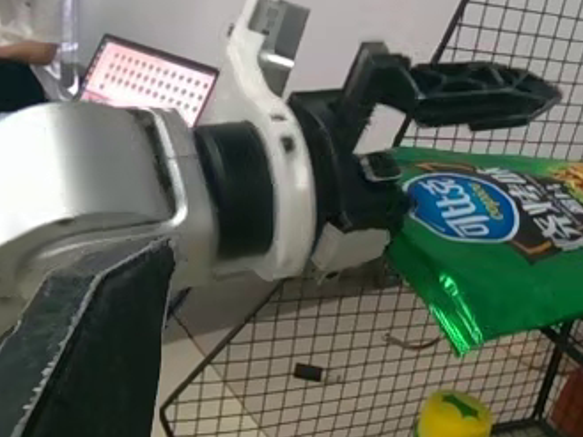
Input: How far back from the lens is the point at (x=108, y=207)? Answer in a sentence.
Output: It's roughly 18.4cm from the lens.
Input: Are the camera and the point at (x=100, y=207) more than 39cm apart?
Output: No.
Input: What's the distance from my viewpoint to the point at (x=32, y=260)? Tell me briefly.
Output: 18.5cm.
Input: quick q: the point at (x=68, y=131) under 9cm from the cam?
Output: No.
Input: In three-dimensional space, how far apart are the point at (x=68, y=131) and the point at (x=100, y=207)? Tell me briefly.
Output: ~2.6cm
Input: How far away does the point at (x=337, y=168) sit from the point where this was shot? Tell me briefly.
Output: Depth: 22.3cm.
Input: How far does the point at (x=280, y=241) lie from the point of view of this shot? Tell me briefly.
Output: Around 21.6cm.
